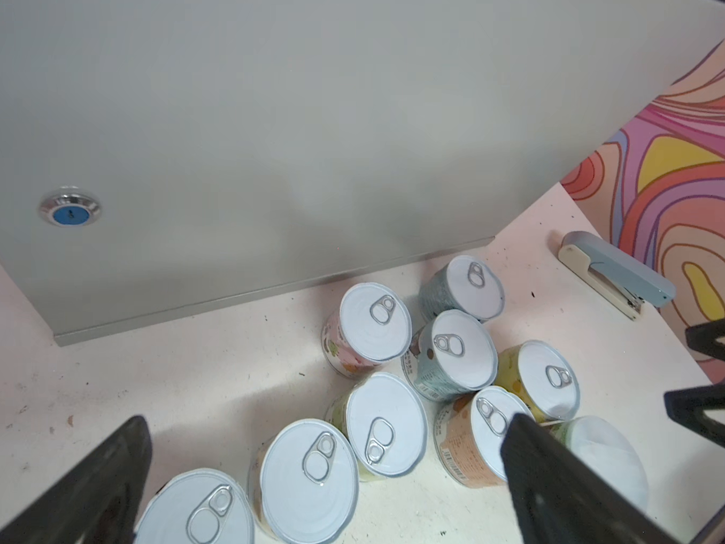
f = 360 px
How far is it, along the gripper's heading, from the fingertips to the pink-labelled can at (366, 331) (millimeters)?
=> 200
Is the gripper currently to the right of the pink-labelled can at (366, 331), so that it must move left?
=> no
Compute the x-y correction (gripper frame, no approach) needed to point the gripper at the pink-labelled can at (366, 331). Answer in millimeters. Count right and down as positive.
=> [42, 139]
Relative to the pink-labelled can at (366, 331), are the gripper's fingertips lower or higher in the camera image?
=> lower
